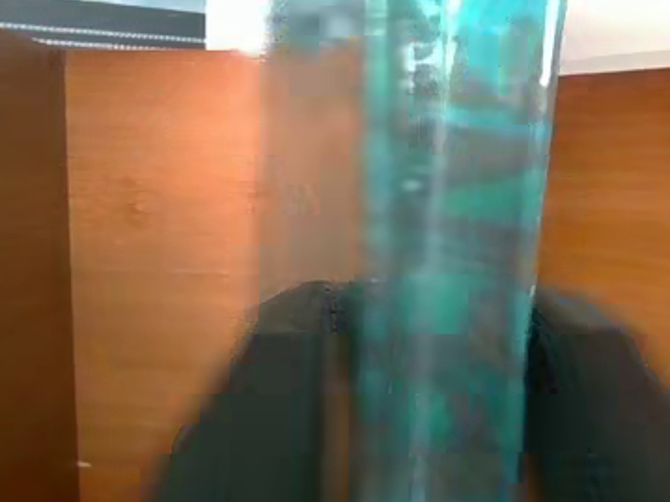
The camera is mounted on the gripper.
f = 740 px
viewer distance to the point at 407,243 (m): 0.081
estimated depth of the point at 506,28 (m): 0.076
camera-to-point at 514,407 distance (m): 0.081
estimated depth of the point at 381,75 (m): 0.084
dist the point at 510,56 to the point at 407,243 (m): 0.023
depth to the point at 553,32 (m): 0.077
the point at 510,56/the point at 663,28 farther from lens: point at 663,28
